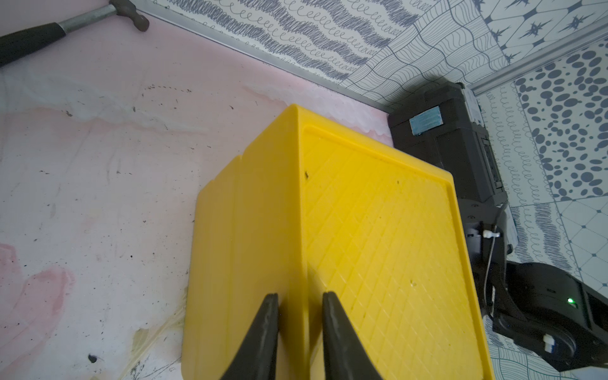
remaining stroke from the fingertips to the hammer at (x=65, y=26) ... 0.22 meters
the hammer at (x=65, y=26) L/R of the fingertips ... left
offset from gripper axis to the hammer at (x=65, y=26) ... 0.26 meters left, 0.13 meters up
